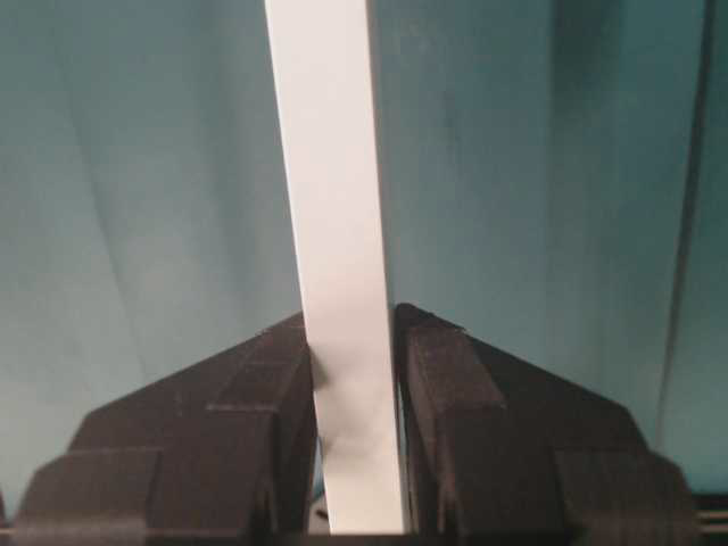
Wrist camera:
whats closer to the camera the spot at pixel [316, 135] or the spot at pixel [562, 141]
The spot at pixel [316, 135] is closest.
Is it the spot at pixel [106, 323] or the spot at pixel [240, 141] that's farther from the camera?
My answer is the spot at pixel [106, 323].
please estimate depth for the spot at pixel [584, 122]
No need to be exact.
It's 39 centimetres away.
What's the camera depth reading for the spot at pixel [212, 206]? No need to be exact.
43 centimetres or so.
